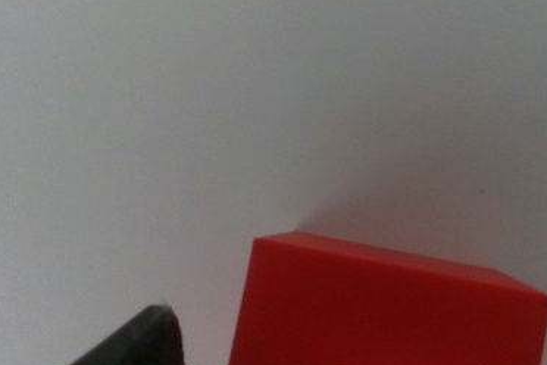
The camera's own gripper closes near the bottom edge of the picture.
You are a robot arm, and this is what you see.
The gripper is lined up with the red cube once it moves 0.000 m to the right and 0.010 m up.
